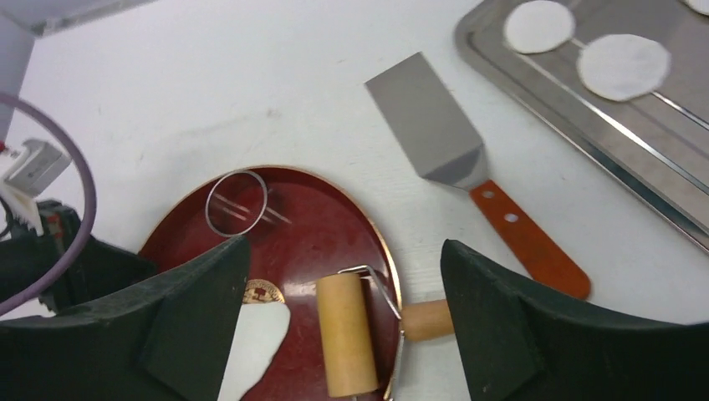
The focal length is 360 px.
Q1. What distance along the pointing axis separates the jaws from the red plate at pixel (331, 241), in meters? Just the number.
A1. 0.120

Q2. Which of the dough at pixel (540, 24) and the wooden rolling pin at pixel (426, 322) is closer to the fingertips?
A2. wooden rolling pin

Q3. The gripper needs to line up with the red plate at pixel (331, 241); what side-to-side move does that take, in meters?
A3. 0.017 left

